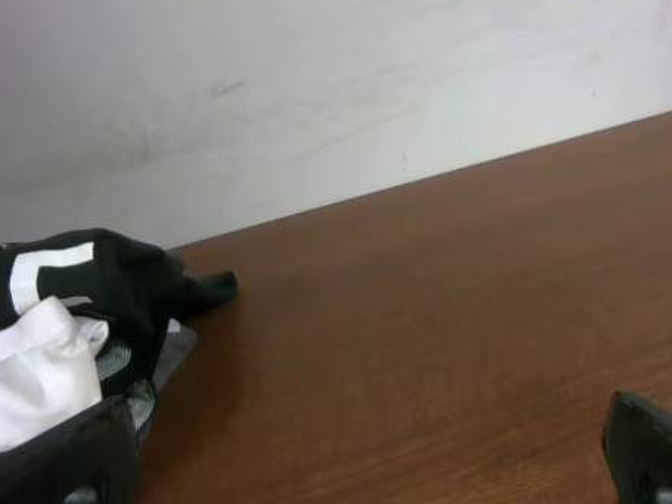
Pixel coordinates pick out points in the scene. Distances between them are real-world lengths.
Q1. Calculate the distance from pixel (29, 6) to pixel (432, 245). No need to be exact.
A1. The distance of pixel (29, 6) from pixel (432, 245) is about 47 cm.

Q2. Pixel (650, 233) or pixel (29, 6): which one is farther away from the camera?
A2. Of the pair pixel (650, 233) and pixel (29, 6), the one farther out is pixel (29, 6).

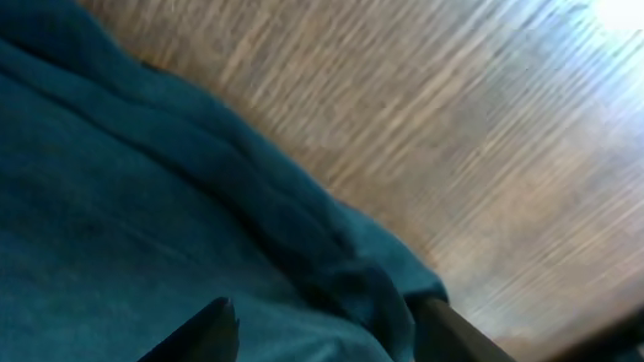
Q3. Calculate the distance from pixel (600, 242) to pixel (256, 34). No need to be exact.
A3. The distance of pixel (600, 242) from pixel (256, 34) is about 12 cm.

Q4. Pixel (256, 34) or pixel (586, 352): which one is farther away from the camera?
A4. Of the pair pixel (256, 34) and pixel (586, 352), the one farther out is pixel (586, 352).

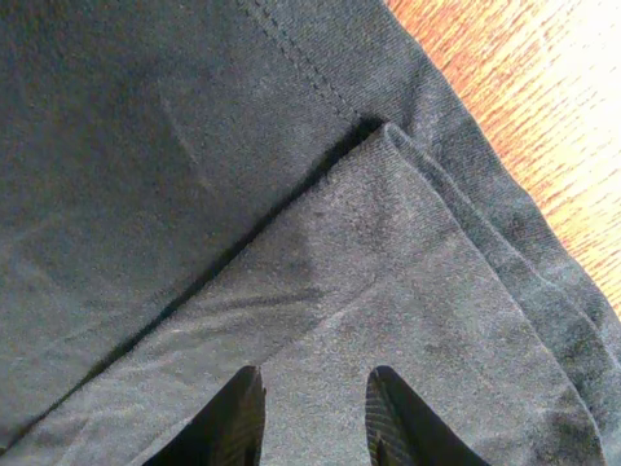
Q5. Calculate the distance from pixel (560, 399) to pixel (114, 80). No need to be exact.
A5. The distance of pixel (560, 399) from pixel (114, 80) is about 16 cm.

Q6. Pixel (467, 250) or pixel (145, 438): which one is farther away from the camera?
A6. Of the pair pixel (467, 250) and pixel (145, 438), the one farther out is pixel (145, 438).

